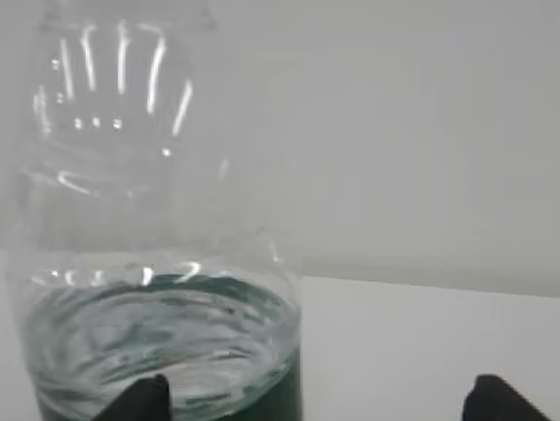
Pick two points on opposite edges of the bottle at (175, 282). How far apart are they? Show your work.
Actual size ≈ 14.2 cm
Edge pixels: (10, 289), (297, 278)
Apparent size = √((297 − 10)² + (289 − 278)²) = 287 px
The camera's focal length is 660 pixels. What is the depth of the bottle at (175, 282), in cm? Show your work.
Distance from the camera = focal length × actual size ÷ apparent size = 660 × 14.2 ÷ 287 = 32.7 cm
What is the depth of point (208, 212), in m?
0.363
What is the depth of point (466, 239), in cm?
35.6
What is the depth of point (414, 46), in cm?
30.8
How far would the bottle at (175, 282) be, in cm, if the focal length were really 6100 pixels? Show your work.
Distance from the camera = focal length × actual size ÷ apparent size = 6100 × 14.2 ÷ 287 = 301.8 cm
